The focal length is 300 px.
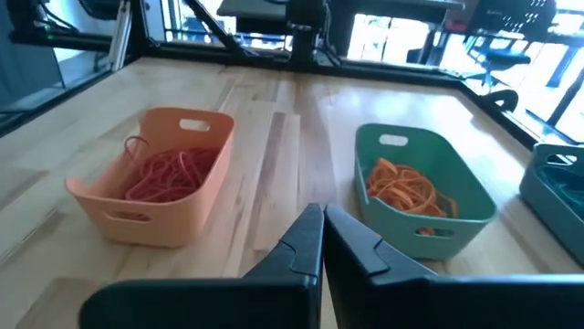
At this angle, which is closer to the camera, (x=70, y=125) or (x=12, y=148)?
(x=12, y=148)

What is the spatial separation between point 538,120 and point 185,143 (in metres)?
3.473

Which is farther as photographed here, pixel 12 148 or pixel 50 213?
pixel 12 148

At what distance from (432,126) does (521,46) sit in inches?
137.20

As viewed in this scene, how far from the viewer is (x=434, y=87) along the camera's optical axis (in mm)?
681

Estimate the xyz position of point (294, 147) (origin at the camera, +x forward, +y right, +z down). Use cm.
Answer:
(40.1, -0.4, -2.3)

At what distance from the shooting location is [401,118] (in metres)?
0.517

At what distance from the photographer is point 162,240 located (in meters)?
0.235

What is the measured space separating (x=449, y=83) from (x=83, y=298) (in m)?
0.748

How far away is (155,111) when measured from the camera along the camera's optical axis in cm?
32.5

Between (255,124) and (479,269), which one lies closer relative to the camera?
(479,269)

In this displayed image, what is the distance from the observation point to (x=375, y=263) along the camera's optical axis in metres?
0.063

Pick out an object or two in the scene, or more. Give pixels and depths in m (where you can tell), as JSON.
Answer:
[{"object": "orange basket", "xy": [157, 186]}, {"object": "teal-green basket", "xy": [436, 168], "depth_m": 0.339}]

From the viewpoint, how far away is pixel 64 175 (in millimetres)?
308

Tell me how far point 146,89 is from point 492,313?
57.7 cm

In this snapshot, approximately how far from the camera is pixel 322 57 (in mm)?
693

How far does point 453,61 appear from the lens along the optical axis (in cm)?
310.3

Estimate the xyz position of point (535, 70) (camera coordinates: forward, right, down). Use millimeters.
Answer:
(3149, 2541, -1007)
